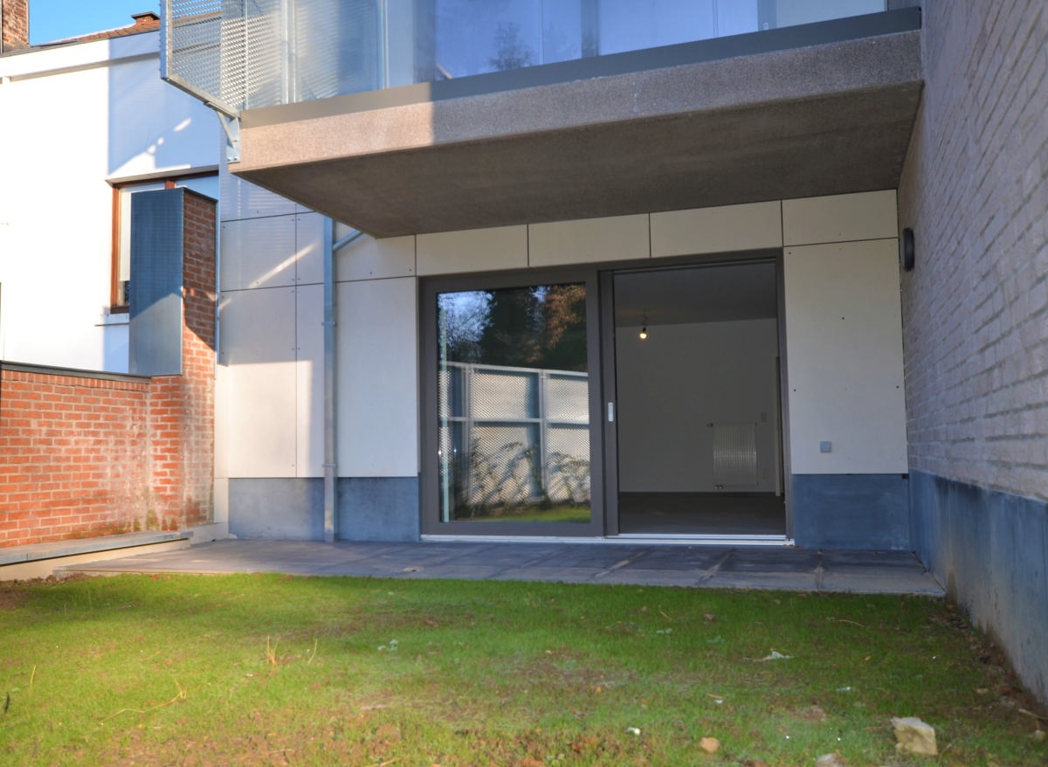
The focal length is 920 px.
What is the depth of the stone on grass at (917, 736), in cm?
258.2
